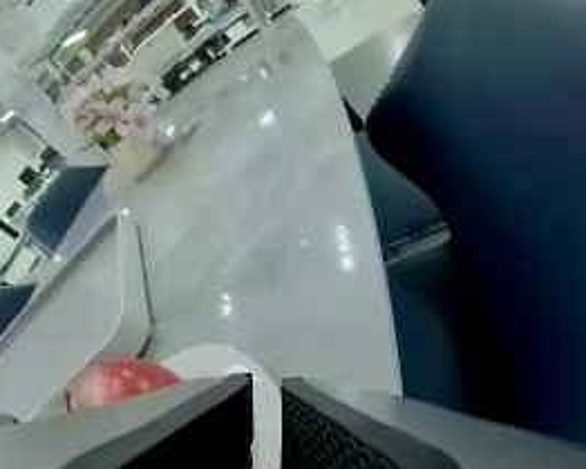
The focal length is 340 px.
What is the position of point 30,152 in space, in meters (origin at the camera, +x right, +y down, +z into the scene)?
(-4.966, -1.513, 5.226)

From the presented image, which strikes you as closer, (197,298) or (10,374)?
(197,298)

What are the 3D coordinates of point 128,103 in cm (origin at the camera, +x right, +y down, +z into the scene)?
(-27.1, -21.6, 49.7)

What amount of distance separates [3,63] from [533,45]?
3.570 metres

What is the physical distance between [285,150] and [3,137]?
23.626ft

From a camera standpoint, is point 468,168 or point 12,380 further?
point 12,380

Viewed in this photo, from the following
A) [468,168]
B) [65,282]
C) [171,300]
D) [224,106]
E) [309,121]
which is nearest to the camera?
[468,168]

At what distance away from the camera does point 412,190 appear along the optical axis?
0.628 m

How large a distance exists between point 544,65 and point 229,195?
28.3 cm

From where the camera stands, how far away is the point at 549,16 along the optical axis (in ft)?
0.354

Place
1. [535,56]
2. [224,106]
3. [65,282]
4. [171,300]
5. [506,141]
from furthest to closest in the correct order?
[224,106] → [65,282] → [171,300] → [506,141] → [535,56]

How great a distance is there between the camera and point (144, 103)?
0.505 m

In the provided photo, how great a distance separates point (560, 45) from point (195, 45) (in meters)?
2.751

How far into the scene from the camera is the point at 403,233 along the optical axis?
575mm

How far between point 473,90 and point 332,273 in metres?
0.151

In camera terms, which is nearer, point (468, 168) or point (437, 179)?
point (468, 168)

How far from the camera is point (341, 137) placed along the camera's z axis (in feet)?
0.948

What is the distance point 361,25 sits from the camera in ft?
10.525

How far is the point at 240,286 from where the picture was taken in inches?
9.58

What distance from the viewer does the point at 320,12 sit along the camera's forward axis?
447.6 centimetres

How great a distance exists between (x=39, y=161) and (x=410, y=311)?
716.1 centimetres

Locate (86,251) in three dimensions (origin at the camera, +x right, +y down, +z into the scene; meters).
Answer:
(-0.296, 0.027, 0.435)

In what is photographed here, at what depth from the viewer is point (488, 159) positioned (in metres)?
0.208
